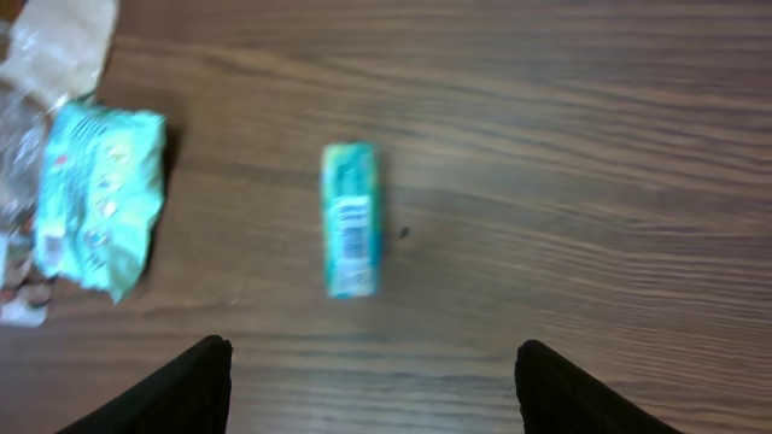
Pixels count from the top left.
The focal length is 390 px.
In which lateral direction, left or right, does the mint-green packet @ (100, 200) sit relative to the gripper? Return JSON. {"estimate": "left"}
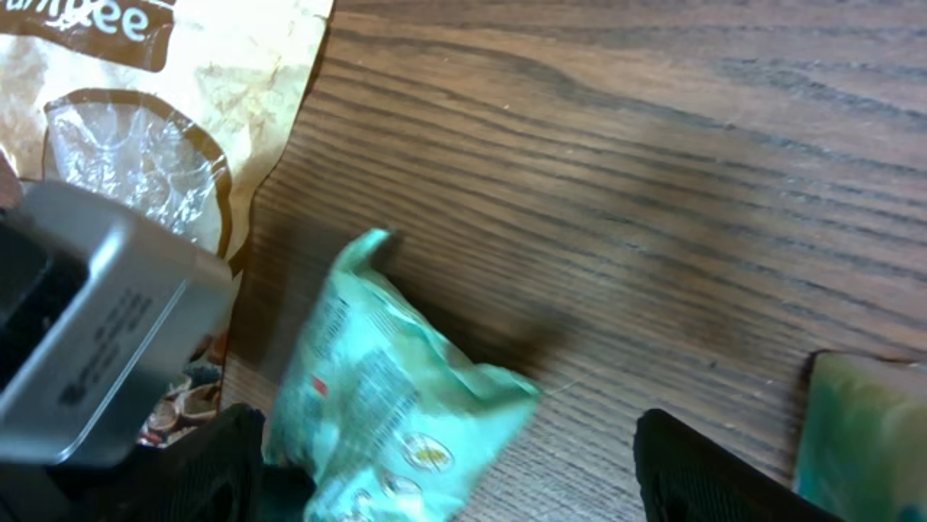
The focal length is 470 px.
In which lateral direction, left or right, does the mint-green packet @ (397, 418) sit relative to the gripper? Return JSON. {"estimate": "left"}
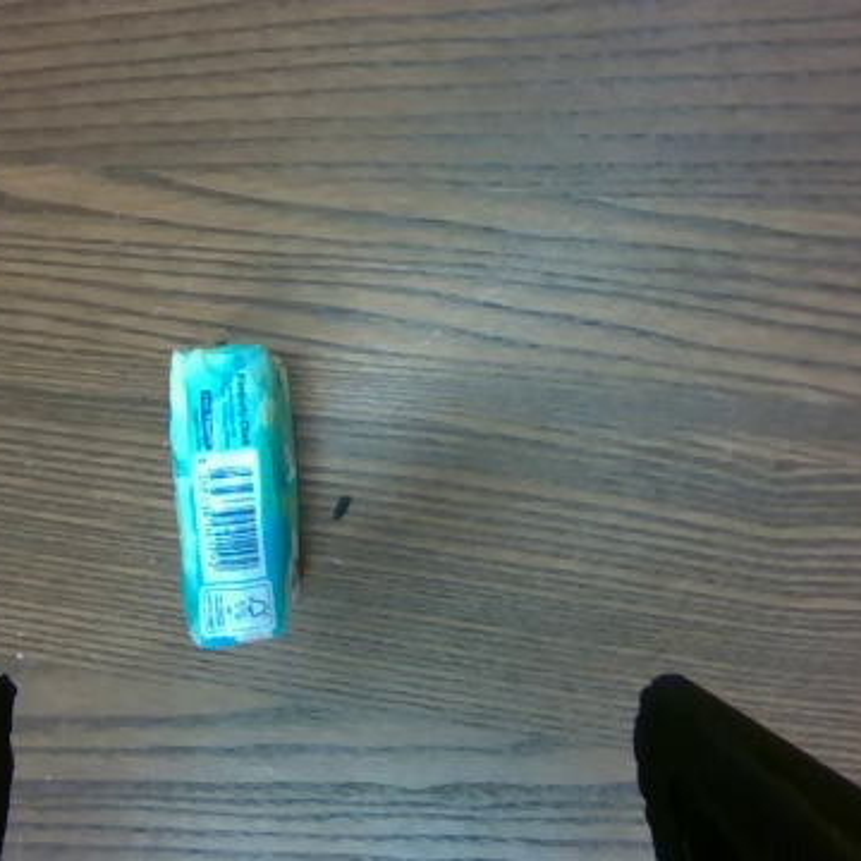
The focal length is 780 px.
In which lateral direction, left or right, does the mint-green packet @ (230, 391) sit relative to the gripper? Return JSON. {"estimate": "left"}
